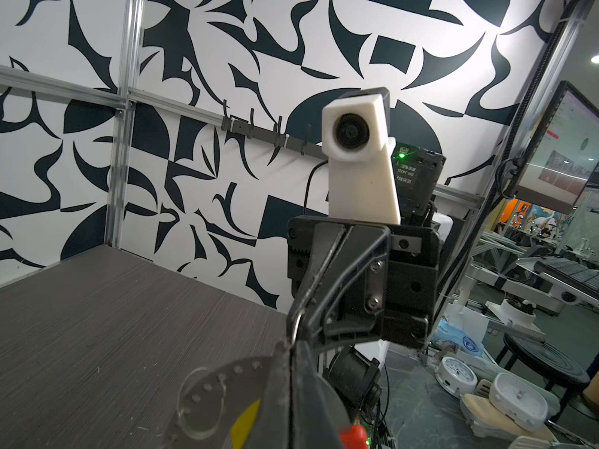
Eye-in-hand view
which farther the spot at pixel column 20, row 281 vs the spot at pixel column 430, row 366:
the spot at pixel column 430, row 366
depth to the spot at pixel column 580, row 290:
467mm
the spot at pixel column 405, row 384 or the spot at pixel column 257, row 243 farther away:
the spot at pixel column 257, row 243
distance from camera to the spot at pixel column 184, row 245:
810mm
